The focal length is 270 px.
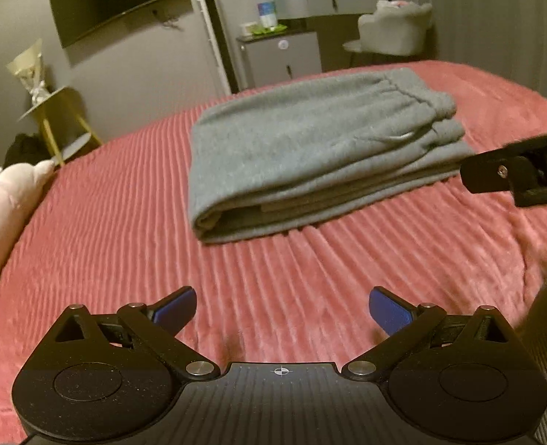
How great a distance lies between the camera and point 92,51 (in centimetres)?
130.7

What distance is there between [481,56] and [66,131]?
2697mm

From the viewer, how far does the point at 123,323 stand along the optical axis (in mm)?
81

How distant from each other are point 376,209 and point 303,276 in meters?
0.11

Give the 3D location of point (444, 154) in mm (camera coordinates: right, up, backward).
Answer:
(196, 78, -264)

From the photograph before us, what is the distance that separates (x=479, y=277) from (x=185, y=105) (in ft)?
6.45

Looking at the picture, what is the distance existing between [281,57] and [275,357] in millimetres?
1505

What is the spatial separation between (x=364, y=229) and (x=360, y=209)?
2.8 cm

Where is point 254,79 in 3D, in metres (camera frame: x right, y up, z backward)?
(-0.109, 0.783, -1.365)

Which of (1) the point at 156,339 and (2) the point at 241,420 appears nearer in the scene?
(2) the point at 241,420

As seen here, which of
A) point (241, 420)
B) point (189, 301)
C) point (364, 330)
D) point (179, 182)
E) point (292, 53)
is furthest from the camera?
point (292, 53)

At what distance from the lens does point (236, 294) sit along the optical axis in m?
0.24

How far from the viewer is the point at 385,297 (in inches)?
4.61

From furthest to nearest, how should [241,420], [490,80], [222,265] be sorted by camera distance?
[490,80] → [222,265] → [241,420]

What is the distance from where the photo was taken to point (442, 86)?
47.4 cm

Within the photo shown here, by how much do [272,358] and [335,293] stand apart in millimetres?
76

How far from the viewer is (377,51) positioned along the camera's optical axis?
1241 millimetres

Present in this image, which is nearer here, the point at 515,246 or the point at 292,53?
the point at 515,246

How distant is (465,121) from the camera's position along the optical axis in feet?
1.19

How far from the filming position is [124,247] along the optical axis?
12.17 inches

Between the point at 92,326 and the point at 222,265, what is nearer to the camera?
the point at 92,326

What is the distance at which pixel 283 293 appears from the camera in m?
0.23

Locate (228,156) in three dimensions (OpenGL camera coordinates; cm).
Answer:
(-4.9, 7.0, -28.4)
